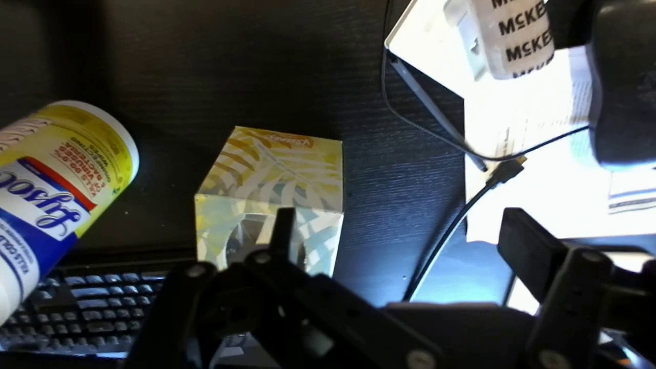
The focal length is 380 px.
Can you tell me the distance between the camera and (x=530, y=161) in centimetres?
39.9

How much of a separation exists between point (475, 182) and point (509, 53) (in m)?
0.165

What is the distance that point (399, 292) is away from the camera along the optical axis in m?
0.517

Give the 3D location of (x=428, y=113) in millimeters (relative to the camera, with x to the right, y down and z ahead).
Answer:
(99, -72, 378)

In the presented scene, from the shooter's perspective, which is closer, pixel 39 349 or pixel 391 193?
pixel 391 193

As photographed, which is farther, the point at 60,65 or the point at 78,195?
the point at 60,65

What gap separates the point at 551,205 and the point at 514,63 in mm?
211

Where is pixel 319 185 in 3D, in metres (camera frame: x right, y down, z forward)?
(-0.009, 0.000, 0.311)

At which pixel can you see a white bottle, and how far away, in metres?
(515, 41), 0.279 metres

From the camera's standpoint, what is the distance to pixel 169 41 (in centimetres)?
34.9

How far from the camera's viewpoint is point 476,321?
0.300 feet

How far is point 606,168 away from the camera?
368 mm

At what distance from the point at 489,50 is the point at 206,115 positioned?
270mm

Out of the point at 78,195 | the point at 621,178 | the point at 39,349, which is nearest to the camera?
the point at 78,195

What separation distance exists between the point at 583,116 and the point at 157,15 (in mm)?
415

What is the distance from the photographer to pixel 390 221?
1.478ft

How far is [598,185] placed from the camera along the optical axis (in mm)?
410

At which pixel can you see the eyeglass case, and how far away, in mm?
(624, 102), 328 mm

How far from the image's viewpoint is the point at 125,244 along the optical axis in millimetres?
481

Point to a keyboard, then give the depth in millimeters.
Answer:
(105, 308), 492 millimeters
